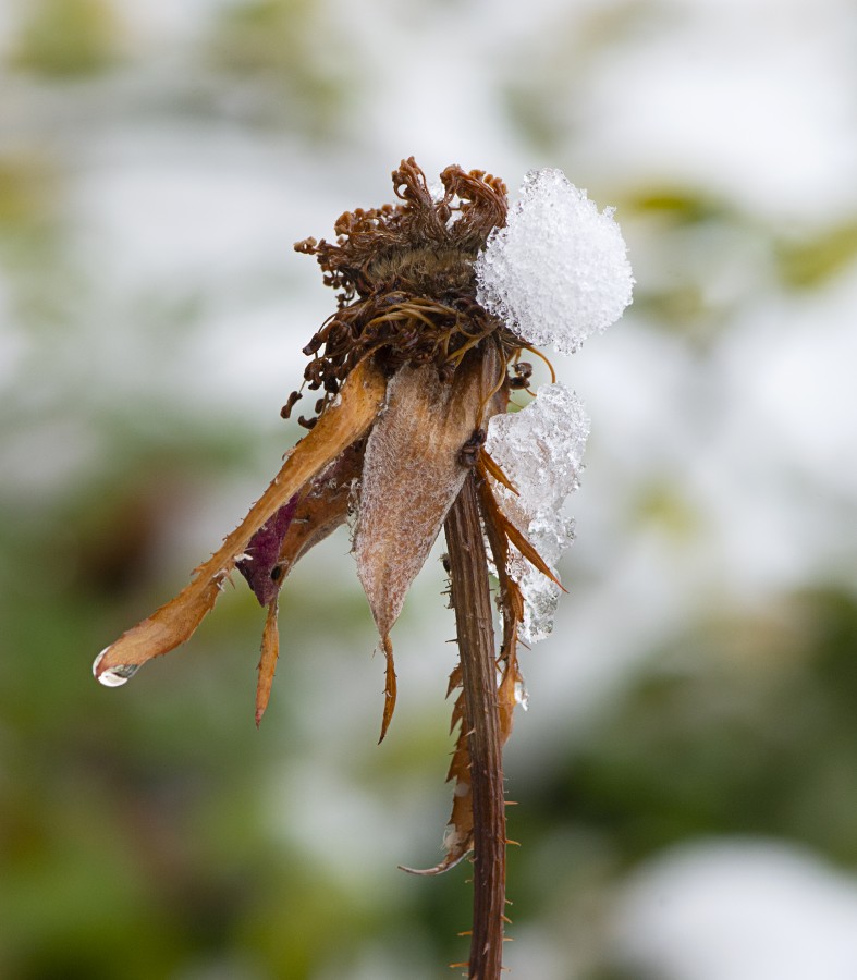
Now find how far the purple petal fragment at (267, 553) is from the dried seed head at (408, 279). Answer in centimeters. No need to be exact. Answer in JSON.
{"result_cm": 2}
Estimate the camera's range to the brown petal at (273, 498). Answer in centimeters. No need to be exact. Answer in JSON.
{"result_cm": 10}
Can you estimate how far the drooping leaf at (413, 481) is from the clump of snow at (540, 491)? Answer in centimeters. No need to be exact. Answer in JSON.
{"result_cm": 1}
